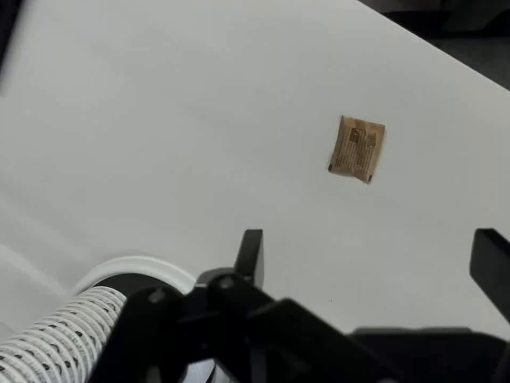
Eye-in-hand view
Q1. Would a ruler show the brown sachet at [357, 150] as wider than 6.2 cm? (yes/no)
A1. no

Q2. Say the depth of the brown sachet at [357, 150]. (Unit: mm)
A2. 422 mm

